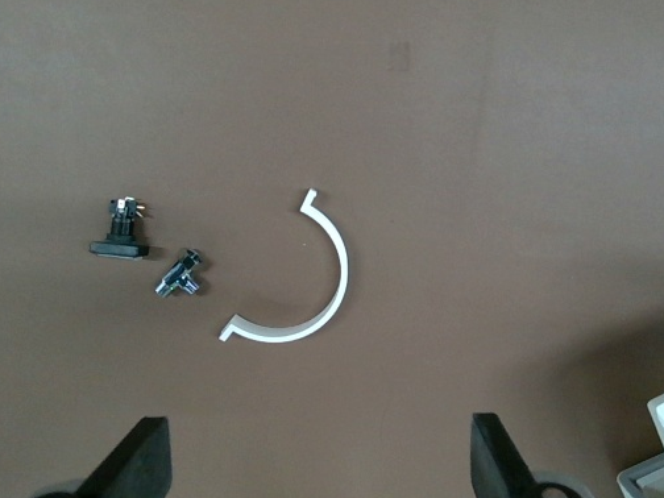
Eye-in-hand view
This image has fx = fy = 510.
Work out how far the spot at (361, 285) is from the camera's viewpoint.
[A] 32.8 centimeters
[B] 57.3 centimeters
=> [B] 57.3 centimeters
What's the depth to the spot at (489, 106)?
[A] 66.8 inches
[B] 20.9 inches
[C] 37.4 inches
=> [B] 20.9 inches
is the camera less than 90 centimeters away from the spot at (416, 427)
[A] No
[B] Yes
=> [B] Yes
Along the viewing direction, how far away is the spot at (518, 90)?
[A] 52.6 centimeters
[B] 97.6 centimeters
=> [A] 52.6 centimeters
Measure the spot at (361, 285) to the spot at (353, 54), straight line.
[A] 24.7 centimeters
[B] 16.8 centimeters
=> [A] 24.7 centimeters
